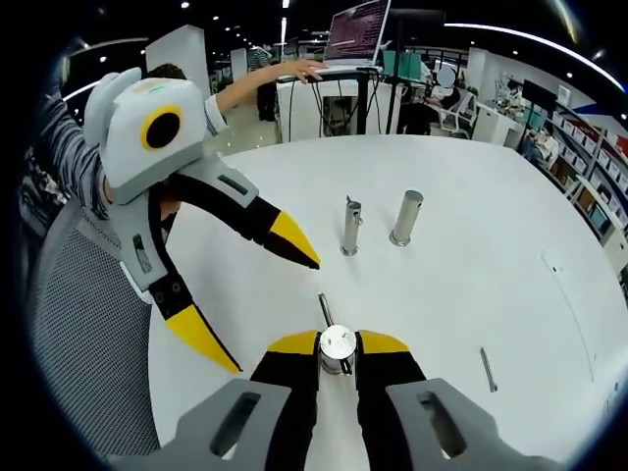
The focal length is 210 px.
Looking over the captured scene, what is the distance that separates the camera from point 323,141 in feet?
1.410

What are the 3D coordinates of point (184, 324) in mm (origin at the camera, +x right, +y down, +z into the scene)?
(-73, 44, 82)

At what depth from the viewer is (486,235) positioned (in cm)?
23.9

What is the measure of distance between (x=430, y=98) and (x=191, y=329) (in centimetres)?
259.5

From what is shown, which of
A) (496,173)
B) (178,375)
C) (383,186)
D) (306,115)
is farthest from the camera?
(306,115)

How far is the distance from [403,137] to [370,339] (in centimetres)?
51.4

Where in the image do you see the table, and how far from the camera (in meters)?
(304, 108), 1.582 meters

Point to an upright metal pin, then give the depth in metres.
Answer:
(339, 343), 0.105 metres

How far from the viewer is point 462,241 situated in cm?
23.1

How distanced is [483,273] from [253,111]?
15.650 feet

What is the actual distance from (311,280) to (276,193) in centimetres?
15.7

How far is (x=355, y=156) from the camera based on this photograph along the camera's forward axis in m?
0.377

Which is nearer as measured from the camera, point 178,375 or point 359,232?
point 178,375

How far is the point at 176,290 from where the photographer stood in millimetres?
89

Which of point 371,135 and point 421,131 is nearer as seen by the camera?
point 371,135

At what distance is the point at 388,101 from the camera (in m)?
1.562

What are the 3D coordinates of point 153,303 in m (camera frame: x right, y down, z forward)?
(-0.204, 0.075, 0.173)

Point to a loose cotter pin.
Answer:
[488, 368]

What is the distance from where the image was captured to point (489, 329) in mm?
151

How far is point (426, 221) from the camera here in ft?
0.842
